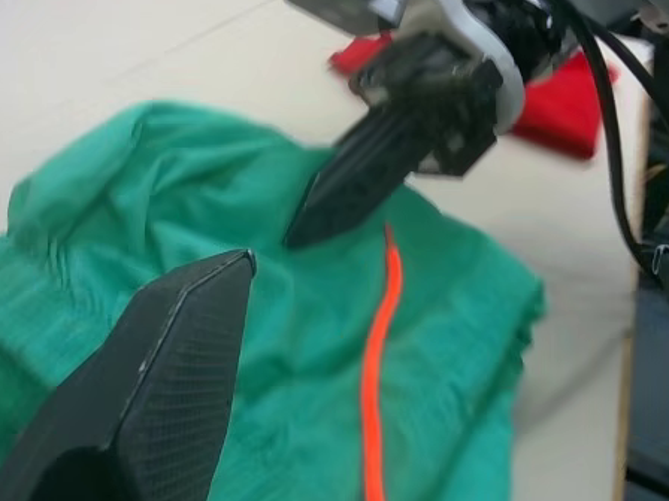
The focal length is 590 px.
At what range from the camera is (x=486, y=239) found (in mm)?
280

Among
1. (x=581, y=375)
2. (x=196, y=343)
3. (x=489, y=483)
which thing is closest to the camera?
(x=196, y=343)

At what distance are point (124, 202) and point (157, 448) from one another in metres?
0.19

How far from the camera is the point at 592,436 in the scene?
0.25m

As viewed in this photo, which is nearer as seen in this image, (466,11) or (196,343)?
(196,343)

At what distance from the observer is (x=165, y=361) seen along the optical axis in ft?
0.23

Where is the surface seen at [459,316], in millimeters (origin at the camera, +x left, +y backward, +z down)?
(-53, -249, 28)

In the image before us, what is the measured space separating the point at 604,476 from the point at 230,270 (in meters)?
0.21

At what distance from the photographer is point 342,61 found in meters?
0.49

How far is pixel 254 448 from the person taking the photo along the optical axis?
0.637 feet

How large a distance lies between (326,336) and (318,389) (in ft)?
0.07

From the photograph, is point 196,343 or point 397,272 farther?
point 397,272

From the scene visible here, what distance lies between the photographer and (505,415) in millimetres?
231

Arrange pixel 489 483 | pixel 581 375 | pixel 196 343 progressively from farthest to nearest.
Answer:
pixel 581 375
pixel 489 483
pixel 196 343

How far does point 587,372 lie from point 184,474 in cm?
24.6

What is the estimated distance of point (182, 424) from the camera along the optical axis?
7.3cm

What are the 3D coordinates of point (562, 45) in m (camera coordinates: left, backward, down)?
(-0.097, -0.238, -0.088)

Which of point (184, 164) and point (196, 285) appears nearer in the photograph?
point (196, 285)

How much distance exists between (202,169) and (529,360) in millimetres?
172

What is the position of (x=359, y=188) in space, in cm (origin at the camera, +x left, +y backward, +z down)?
(-1.0, -24.2, -2.6)

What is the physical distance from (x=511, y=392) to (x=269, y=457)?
0.10 meters

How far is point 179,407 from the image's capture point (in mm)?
72

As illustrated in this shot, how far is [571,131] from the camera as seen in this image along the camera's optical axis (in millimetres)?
420
